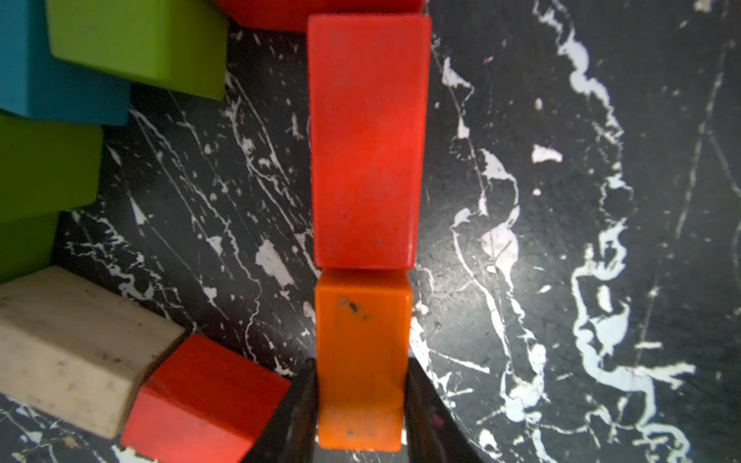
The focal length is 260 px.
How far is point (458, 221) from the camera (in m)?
0.099
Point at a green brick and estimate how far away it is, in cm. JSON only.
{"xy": [136, 43], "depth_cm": 6.1}
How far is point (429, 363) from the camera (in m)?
0.116
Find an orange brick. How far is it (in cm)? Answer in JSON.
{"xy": [363, 340], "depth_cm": 7.9}
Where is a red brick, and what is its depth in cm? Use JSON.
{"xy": [367, 139], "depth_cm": 6.5}
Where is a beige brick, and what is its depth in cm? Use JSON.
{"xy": [72, 344], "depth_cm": 9.0}
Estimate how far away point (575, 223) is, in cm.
9.8
